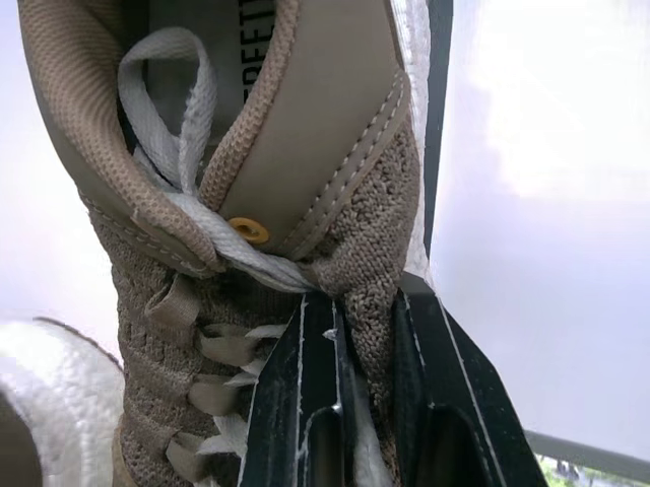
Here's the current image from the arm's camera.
Is it the point at (127, 446) or the point at (121, 151) that's closer to the camera? Use a full sentence.
For the point at (127, 446) versus the point at (121, 151), closer to the camera is the point at (121, 151).
what depth is the point at (421, 437) at
[centimetres] Use a full sentence.
The depth at the point at (421, 437) is 6.3 cm.
Compute the depth of the point at (224, 421) in camera coordinates. [centimetres] Use a full sentence.
The point at (224, 421) sits 9.8 cm from the camera.
Distance between the point at (393, 231) and the point at (121, 151) please
[centimetres] Use a full sentence.
The distance from the point at (393, 231) to the point at (121, 151) is 5.0 cm.
Along the viewing direction, how far away is the point at (154, 298)? [centimetres] Use a full sentence.
The range from the camera to the point at (154, 298) is 8.7 cm.
Estimate the camera's range to the point at (349, 219). [centimetres] Use a full sentence.
Relative to the camera, the point at (349, 219) sits at a depth of 7.1 cm.
Depth of the point at (393, 231) from the viewer? [centimetres] Use a full sentence.
The camera sees the point at (393, 231) at a depth of 7.3 cm.
